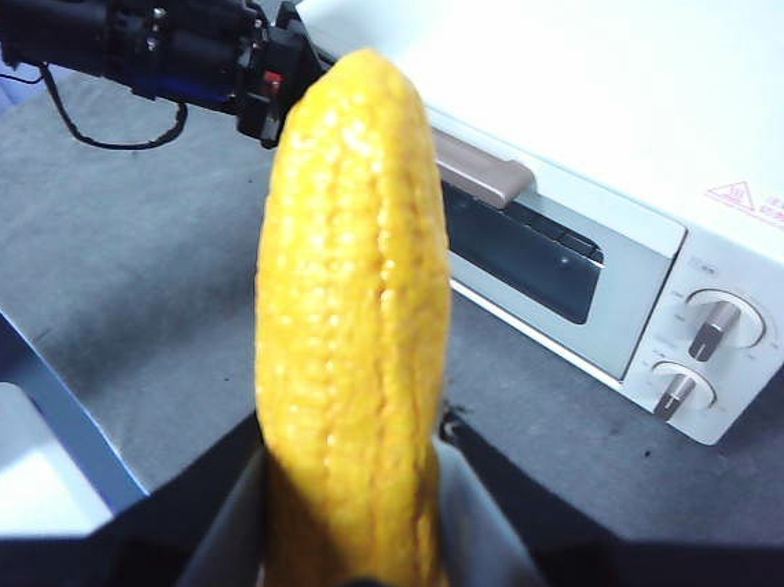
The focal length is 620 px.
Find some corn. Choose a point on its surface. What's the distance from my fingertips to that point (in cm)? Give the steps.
Where the fingertips would meet: pixel (354, 421), depth ≈ 13.4 cm
Corn: pixel (352, 331), depth ≈ 10.0 cm
Forward = object depth - fingertip depth = 10.0 - 13.4 = -3.4 cm
Right of the fingertips ≈ 0.0 cm
Down from the fingertips ≈ -2.1 cm
Distance = √(forward² + right² + down²) = √((-3.4)² + 0.0² + (-2.1)²) = 4.0 cm
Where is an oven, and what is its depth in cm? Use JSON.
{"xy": [619, 151], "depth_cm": 31.4}
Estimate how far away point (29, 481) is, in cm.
47.8
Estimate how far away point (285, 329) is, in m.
0.103
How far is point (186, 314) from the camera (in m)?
0.549
